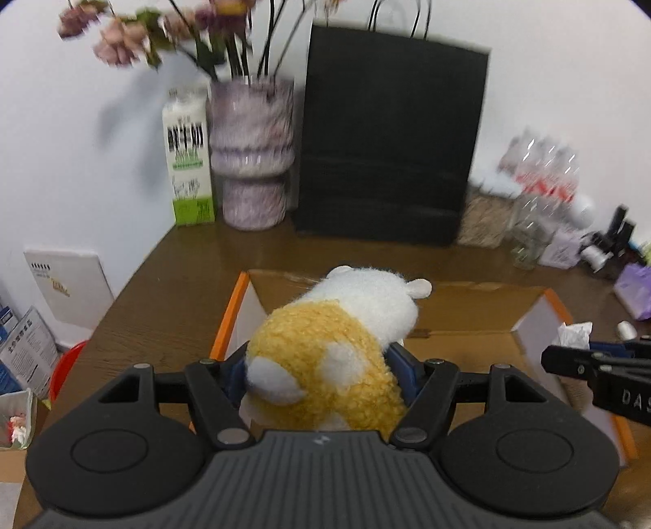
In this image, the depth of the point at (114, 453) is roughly 45 millimetres.
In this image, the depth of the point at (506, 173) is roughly 492 millimetres.
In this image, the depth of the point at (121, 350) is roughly 273 millimetres.
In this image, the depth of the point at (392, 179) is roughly 434 millimetres.
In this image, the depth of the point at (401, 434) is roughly 62 millimetres.
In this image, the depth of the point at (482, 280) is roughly 425 millimetres.
